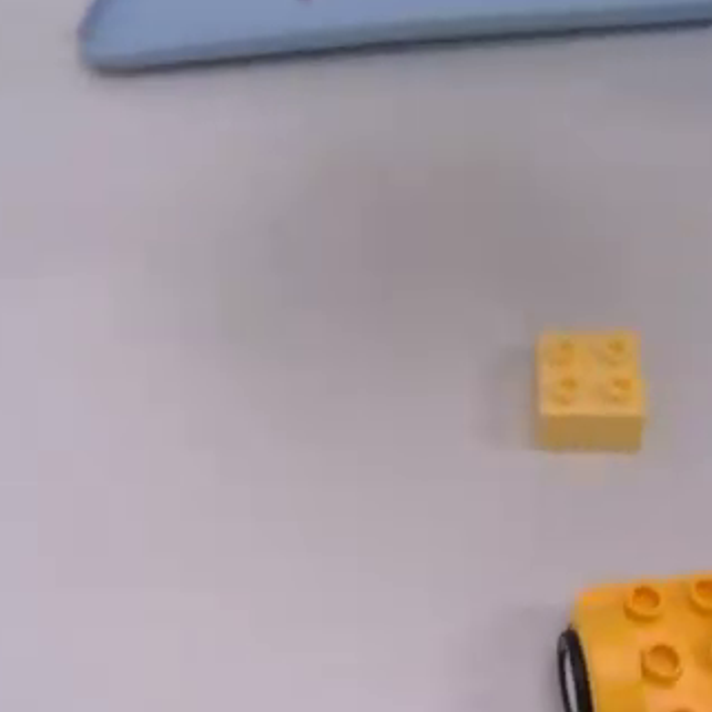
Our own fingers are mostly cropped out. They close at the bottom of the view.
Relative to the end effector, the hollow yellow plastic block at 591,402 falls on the right.
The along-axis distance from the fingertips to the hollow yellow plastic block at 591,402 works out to 6.7 inches.
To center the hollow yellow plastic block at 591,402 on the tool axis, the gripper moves 2.6 inches right and 2.0 inches down.
